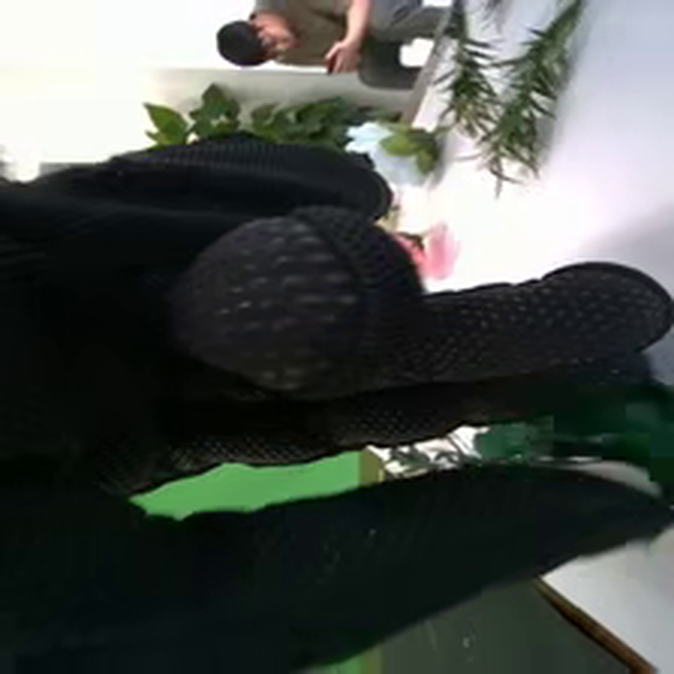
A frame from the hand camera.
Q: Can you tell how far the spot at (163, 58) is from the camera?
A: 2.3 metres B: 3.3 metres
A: A
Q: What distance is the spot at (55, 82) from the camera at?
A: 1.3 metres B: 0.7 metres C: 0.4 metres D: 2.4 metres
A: D
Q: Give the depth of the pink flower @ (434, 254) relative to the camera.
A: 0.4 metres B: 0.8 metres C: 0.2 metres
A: C
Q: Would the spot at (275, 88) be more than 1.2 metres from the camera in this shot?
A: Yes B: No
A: A
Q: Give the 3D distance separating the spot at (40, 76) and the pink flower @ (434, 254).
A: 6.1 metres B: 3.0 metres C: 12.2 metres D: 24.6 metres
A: B
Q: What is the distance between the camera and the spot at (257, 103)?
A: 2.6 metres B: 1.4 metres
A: A
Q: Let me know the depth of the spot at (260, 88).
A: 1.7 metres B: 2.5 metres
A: B
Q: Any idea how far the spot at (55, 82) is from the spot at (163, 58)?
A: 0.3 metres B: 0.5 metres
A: B
